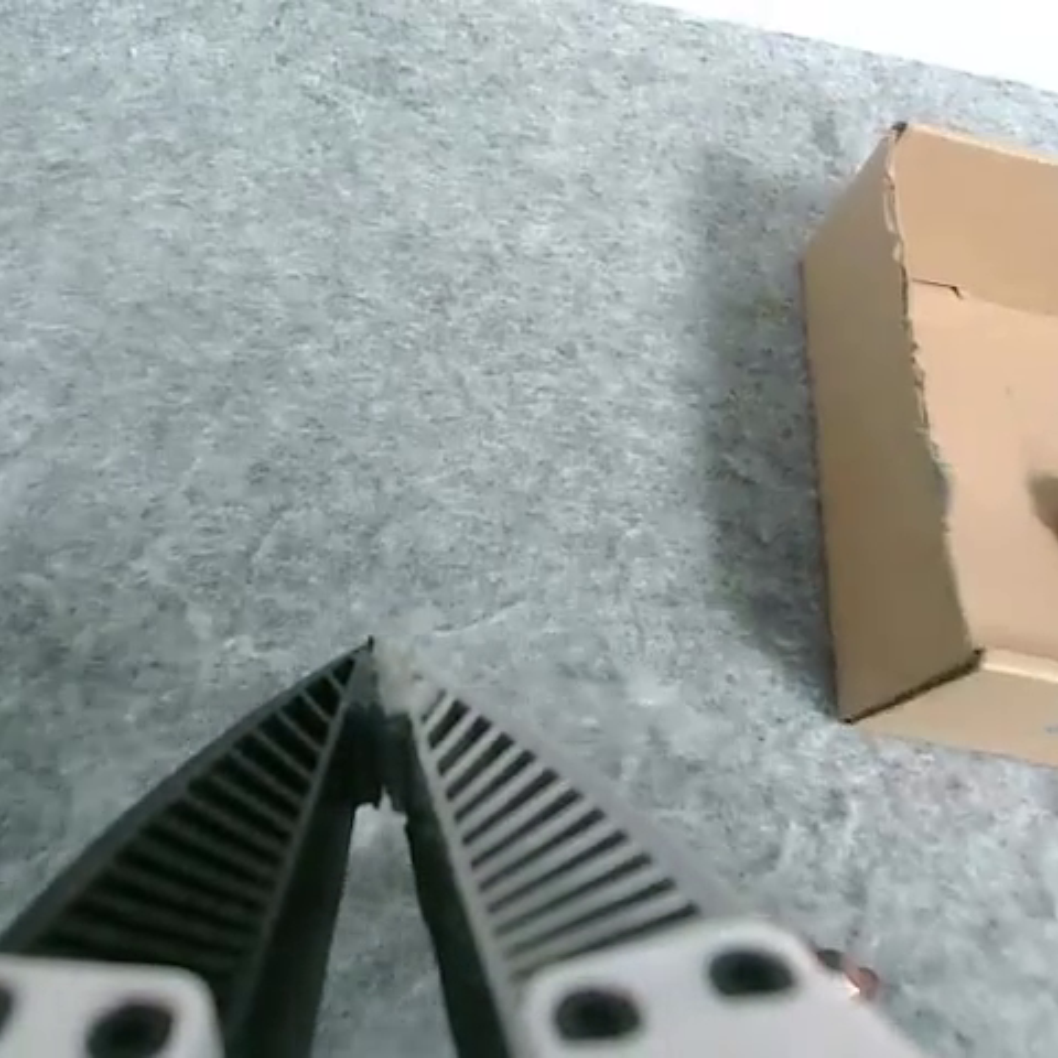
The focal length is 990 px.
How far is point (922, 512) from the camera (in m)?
0.215
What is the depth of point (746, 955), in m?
0.074
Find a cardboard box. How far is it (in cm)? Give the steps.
Pixel: (878, 441)
Opposite edges: (972, 137), (972, 750)
Size in pixels = 750 - 137 = 613 px
True size ≈ 15.6 cm
Depth = focal length · true size / size in pixels = 990 · 15.6 / 613 = 25.2 cm
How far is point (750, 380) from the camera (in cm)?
27.9
